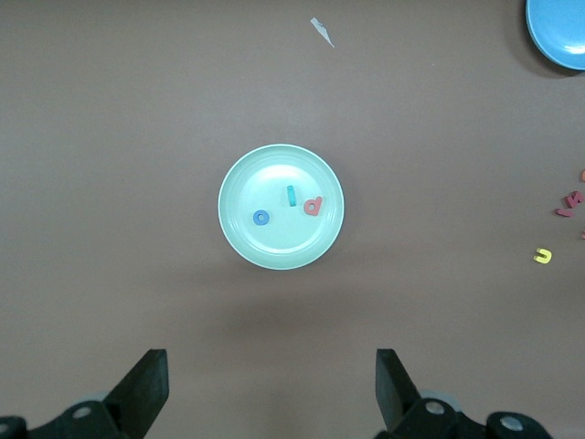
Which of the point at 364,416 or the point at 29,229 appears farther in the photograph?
the point at 364,416

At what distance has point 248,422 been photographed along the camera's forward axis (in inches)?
24.60

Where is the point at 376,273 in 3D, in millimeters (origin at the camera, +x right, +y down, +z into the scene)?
(137, 84, 599)

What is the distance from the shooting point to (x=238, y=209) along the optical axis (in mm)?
570

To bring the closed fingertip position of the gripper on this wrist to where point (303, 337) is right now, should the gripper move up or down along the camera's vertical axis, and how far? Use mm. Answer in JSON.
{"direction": "down", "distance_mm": 133}

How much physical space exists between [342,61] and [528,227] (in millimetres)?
418

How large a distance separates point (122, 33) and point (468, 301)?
2.339ft

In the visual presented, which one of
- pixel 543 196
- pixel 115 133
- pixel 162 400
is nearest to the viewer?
pixel 162 400

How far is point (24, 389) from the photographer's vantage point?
603 millimetres

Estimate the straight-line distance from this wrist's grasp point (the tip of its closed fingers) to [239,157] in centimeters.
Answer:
44.6

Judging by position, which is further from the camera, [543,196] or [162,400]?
[543,196]

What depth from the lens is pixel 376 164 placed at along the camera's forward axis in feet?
1.897

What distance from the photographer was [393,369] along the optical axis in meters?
0.129

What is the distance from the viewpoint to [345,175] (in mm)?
579

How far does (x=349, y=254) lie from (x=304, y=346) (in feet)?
0.579

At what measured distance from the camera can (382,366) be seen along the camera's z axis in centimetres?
13.7

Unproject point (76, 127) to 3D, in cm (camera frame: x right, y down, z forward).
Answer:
(-34.6, -15.1, 55.4)

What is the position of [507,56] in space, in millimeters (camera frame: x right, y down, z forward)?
(341, -268, 563)

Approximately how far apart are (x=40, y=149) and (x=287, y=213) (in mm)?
404

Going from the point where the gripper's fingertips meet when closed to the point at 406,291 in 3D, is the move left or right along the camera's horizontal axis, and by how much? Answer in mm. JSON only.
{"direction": "right", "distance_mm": 200}

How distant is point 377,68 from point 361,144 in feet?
0.402

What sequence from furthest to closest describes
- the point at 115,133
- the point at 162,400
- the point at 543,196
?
the point at 543,196
the point at 115,133
the point at 162,400

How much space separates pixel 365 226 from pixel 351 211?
0.111ft

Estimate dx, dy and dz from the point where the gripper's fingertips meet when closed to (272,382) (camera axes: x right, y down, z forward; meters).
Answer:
(-0.029, 0.216, 0.452)

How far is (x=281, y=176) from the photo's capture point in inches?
22.43

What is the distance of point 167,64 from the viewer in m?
0.548
